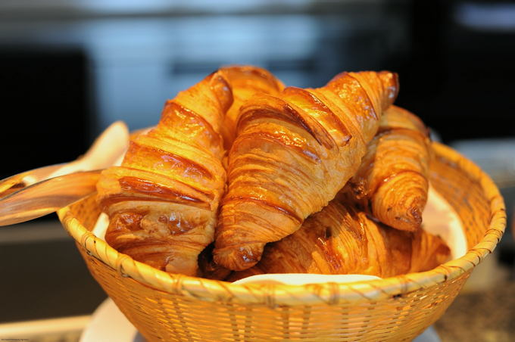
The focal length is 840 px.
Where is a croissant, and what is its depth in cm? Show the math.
Location: (349, 247)
Edges: (229, 276), (446, 246)
Span in pixels = √((446 - 229)² + (276 - 246)²) = 219 px
Actual span ≈ 14.7 cm
Depth = focal length · actual span / span in pixels = 840 · 14.7 / 219 = 56.4 cm
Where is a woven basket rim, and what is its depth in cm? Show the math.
Location: (303, 290)
Edges: (91, 254), (500, 239)
Span in pixels = √((500 - 91)² + (254 - 239)²) = 409 px
Actual span ≈ 23.6 cm
Depth = focal length · actual span / span in pixels = 840 · 23.6 / 409 = 48.5 cm
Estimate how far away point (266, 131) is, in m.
0.544
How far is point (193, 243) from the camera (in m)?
0.540
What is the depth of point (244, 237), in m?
0.535
